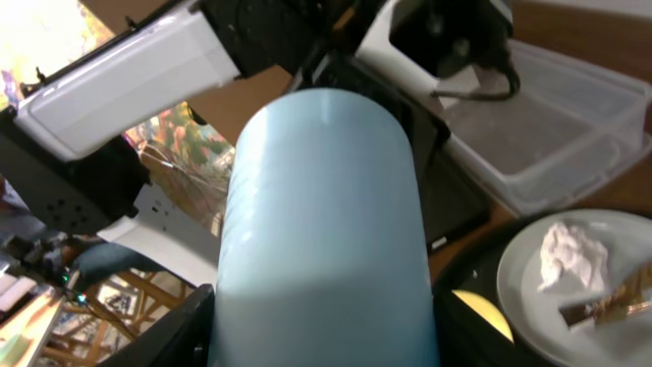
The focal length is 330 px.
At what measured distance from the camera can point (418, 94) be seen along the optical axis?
19.5cm

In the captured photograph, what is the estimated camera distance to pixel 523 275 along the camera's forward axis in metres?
0.415

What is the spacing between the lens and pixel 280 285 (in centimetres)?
7.4

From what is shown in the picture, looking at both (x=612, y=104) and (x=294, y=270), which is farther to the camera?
(x=612, y=104)

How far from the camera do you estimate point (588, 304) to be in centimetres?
35.5

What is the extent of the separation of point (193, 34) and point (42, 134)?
0.503 ft

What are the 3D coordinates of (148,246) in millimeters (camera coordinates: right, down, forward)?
(-191, 70, 359)

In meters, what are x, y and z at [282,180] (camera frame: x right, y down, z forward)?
(-0.011, 0.000, 0.087)

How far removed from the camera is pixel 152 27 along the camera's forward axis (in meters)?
0.227

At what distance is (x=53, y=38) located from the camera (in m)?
2.252

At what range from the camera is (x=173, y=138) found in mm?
2728

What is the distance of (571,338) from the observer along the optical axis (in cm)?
34.8

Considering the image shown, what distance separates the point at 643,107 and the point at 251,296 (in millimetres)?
489

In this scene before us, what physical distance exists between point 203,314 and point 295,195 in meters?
0.039

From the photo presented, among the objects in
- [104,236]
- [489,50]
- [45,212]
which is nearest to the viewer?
[489,50]

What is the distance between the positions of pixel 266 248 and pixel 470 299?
0.396 metres

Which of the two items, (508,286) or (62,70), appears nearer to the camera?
(62,70)
